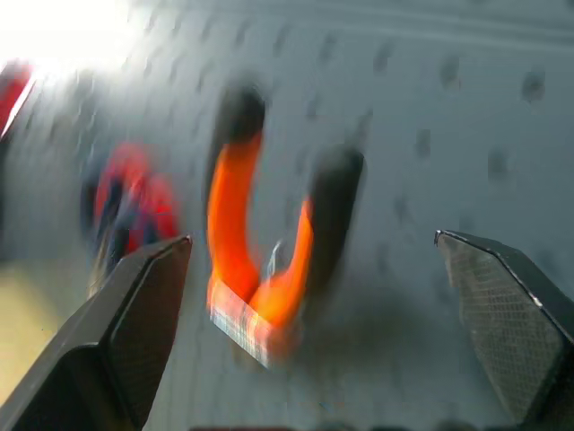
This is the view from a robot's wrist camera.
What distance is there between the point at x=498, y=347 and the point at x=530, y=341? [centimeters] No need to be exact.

1 centimeter

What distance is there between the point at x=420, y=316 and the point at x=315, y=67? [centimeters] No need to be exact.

11 centimeters

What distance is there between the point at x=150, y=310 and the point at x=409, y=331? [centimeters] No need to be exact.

10 centimeters

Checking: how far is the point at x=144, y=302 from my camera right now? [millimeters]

72 millimeters

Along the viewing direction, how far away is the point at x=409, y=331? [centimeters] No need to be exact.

13 centimeters

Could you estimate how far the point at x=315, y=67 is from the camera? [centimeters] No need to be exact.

15 centimeters

